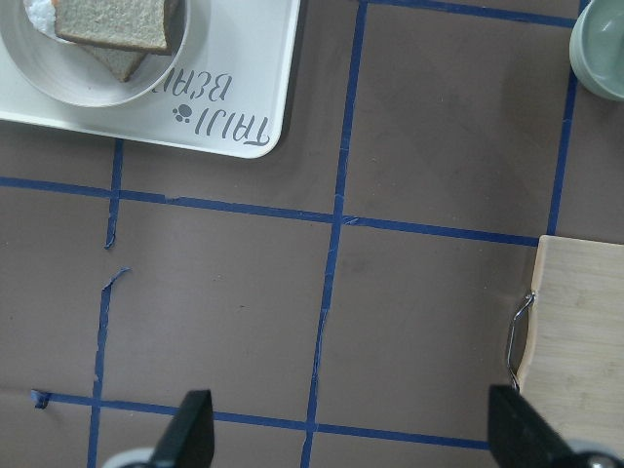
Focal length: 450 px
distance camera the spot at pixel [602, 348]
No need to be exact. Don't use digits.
Forty-nine centimetres
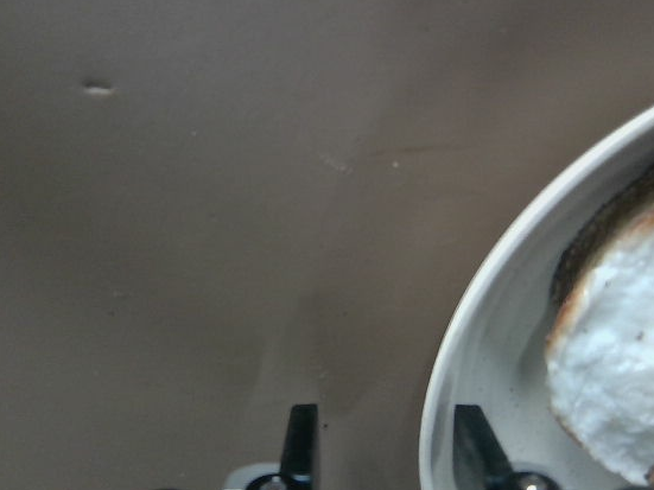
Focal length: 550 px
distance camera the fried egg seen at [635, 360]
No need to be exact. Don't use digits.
Thirteen centimetres
